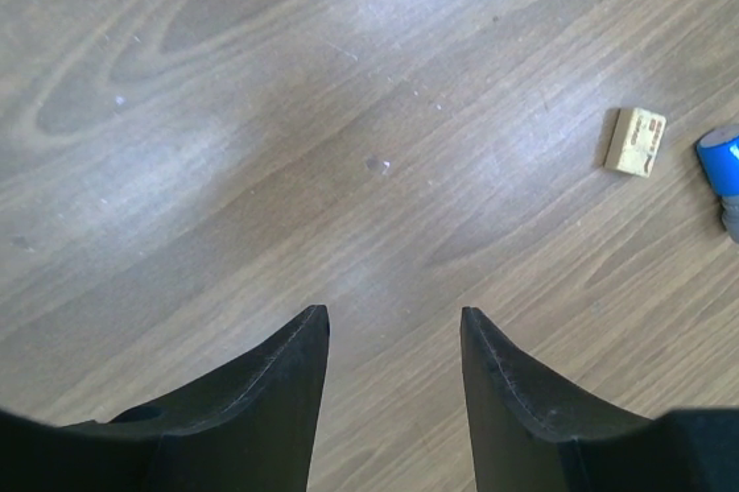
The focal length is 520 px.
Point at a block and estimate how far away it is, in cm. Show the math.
Pixel: (639, 128)
Edge pixels: (626, 172), (645, 110)
Apparent size = √((645 − 626)² + (172 − 110)²) = 65 px
Real size ≈ 3.2 cm
Depth = focal length × real size ÷ apparent size = 520 × 3.2 ÷ 65 = 25.6 cm
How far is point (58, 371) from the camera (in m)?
0.225
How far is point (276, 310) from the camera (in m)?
0.245
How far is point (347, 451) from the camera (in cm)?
27.4
